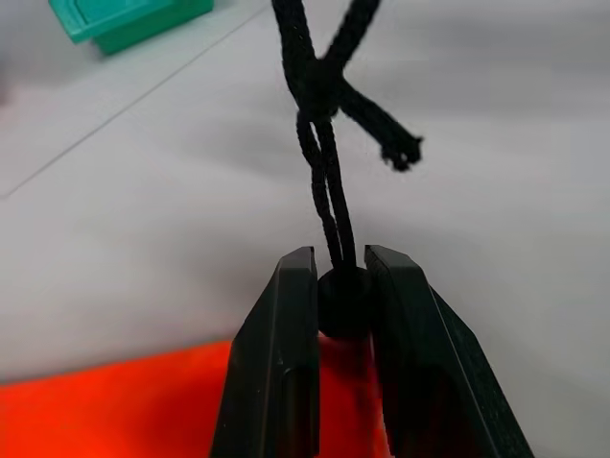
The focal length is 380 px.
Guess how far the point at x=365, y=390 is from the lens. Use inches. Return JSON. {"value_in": 3.6}
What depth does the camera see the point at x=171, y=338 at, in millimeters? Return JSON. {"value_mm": 141}
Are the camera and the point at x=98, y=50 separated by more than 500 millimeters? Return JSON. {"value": false}
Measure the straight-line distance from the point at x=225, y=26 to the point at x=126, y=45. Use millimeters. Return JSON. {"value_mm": 82}
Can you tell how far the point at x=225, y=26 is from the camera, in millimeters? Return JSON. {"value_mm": 306}
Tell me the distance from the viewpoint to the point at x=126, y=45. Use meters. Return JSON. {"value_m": 0.304}
